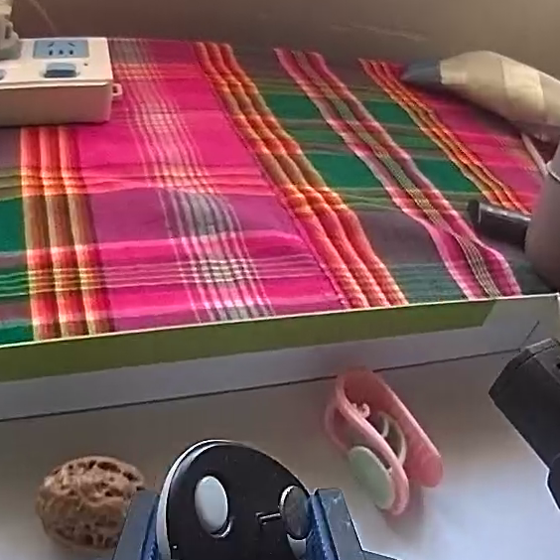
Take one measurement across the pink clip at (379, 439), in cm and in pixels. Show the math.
True size ≈ 4.3 cm
Edges: (336, 380), (411, 482)
Apparent size = √((411 − 336)² + (482 − 380)²) = 127 px
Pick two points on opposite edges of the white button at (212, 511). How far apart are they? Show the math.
True size ≈ 1.1 cm
Edges: (206, 476), (217, 535)
Apparent size = √((217 − 206)² + (535 − 476)²) = 60 px
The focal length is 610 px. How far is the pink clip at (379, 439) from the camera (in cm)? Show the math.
Distance = focal length × true size ÷ apparent size = 610 × 4.3 ÷ 127 = 20.7 cm
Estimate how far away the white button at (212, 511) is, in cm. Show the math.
Distance = focal length × true size ÷ apparent size = 610 × 1.1 ÷ 60 = 11.2 cm
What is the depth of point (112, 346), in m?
0.179
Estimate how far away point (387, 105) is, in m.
0.417
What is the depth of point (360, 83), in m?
0.437
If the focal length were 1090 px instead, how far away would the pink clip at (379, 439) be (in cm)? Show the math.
Distance = focal length × true size ÷ apparent size = 1090 × 4.3 ÷ 127 = 36.9 cm
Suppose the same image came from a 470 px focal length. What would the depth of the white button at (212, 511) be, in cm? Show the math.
Distance = focal length × true size ÷ apparent size = 470 × 1.1 ÷ 60 = 8.6 cm
